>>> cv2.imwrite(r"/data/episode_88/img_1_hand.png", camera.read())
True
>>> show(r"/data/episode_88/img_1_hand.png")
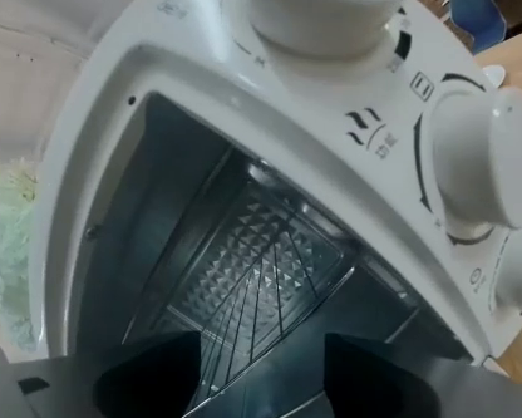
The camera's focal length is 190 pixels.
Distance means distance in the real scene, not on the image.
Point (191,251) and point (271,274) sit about 14 cm from each other.
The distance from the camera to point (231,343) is 32 cm.
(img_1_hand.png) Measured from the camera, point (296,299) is 30 cm away.
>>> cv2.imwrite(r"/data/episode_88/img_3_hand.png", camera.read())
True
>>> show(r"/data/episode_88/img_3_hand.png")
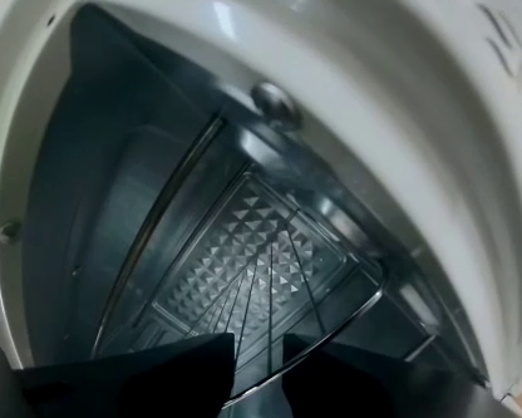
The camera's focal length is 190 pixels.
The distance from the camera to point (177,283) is 28 cm.
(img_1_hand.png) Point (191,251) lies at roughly 29 cm from the camera.
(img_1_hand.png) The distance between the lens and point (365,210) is 5 cm.
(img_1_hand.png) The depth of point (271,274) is 31 cm.
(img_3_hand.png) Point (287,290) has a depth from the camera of 28 cm.
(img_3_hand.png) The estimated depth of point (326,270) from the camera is 27 cm.
